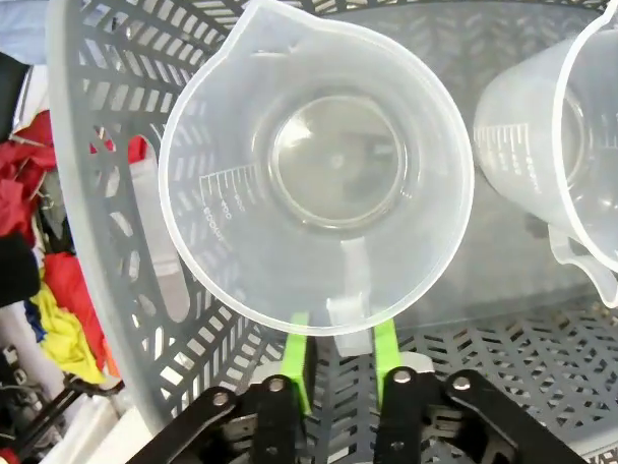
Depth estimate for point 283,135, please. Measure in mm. ~203 mm
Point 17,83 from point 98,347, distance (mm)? ~911 mm
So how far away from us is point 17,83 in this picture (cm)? ~78.4 cm
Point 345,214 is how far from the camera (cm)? ~21.0 cm
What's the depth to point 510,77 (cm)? ~14.5 cm
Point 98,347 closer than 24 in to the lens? no
